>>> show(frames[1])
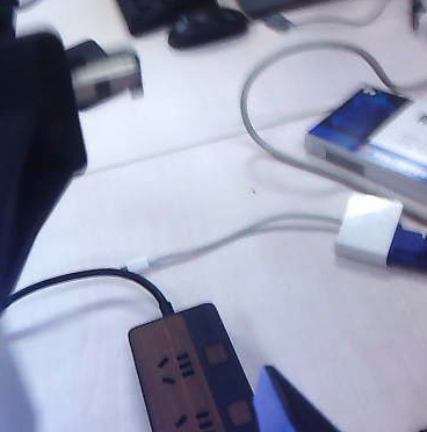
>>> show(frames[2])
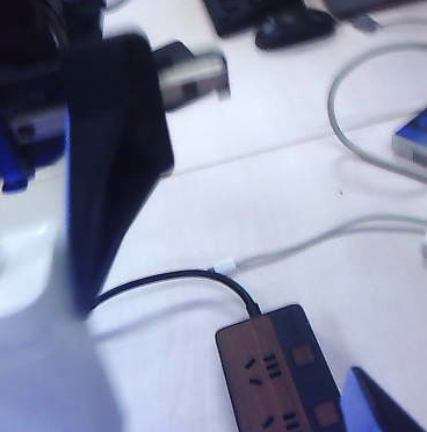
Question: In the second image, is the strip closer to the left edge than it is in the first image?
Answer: no

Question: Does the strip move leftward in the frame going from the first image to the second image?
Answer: no

